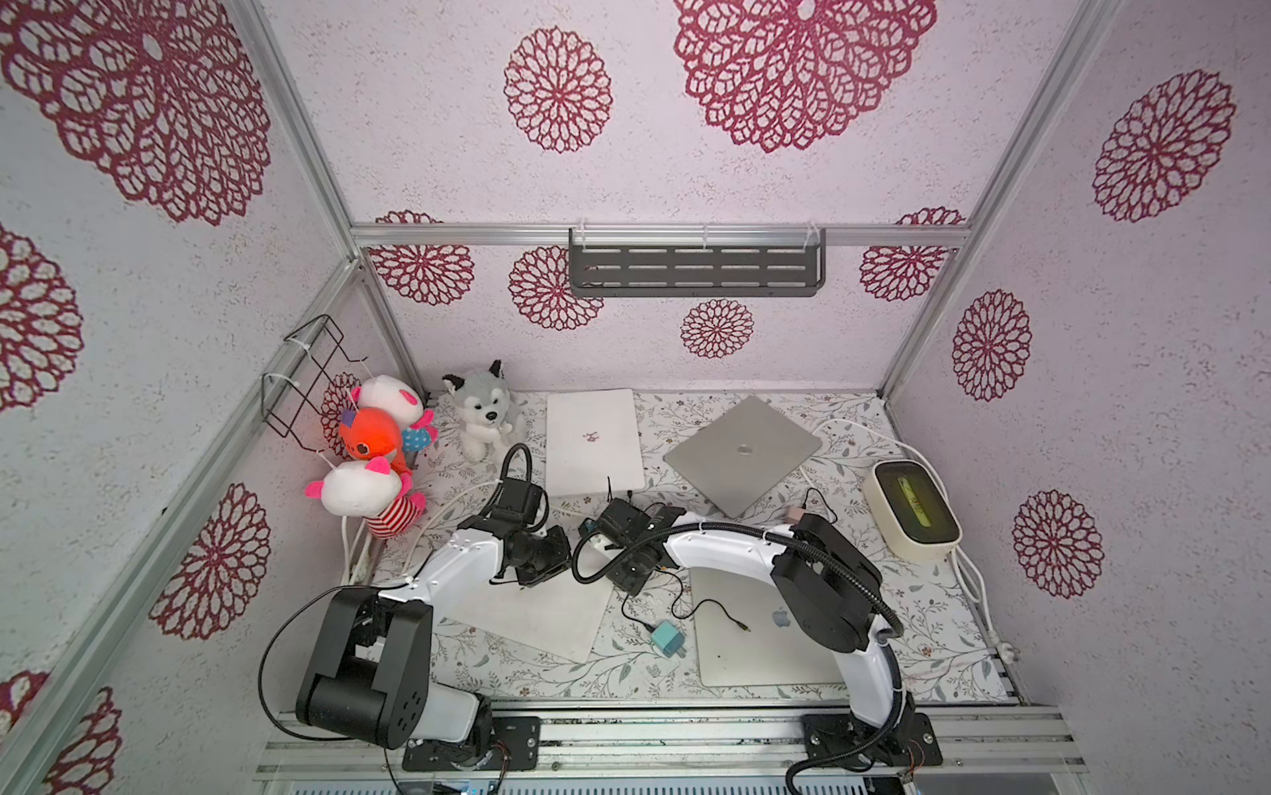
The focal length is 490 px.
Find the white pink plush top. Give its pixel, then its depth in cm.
(390, 393), 95.2 cm
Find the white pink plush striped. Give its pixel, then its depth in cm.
(375, 490), 82.1 cm
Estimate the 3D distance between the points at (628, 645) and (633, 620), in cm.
4.2
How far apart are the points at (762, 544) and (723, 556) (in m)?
0.060
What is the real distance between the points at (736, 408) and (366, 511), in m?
0.821
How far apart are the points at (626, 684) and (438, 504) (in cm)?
52.7
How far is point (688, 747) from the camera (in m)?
0.764
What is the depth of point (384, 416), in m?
0.973
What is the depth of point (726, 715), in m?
0.786
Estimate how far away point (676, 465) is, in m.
1.095
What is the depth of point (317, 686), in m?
0.440
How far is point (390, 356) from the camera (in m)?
1.136
